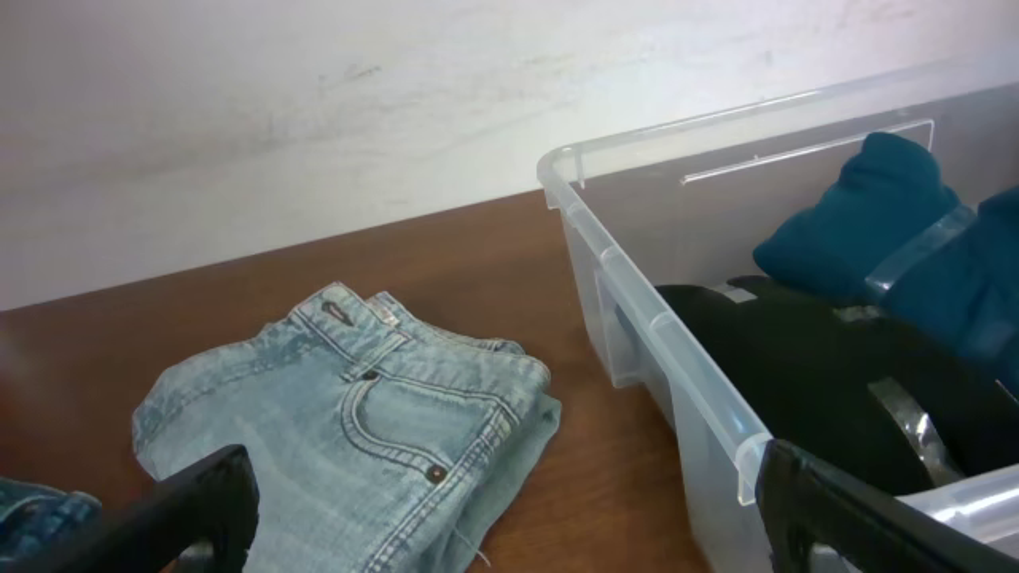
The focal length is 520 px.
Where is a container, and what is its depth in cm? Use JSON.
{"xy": [671, 193], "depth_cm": 35.9}
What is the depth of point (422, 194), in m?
0.621
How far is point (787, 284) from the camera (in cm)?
34.4
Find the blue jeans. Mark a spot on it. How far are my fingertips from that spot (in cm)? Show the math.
Where the fingertips would meet: at (507, 471), depth ≈ 9.5 cm
Blue jeans: at (390, 414), depth ≈ 30.1 cm
Ahead = object depth - fingertip depth = 30.1 - 9.5 = 20.6 cm
Right of the fingertips ≈ -7.0 cm
Down from the fingertips ≈ 4.0 cm
Straight-line distance = √(ahead² + right² + down²) = √(20.6² + (-7.0)² + 4.0²) = 22.1 cm
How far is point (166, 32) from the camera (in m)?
0.498
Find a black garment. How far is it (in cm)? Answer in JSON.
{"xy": [801, 357], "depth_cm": 24.4}
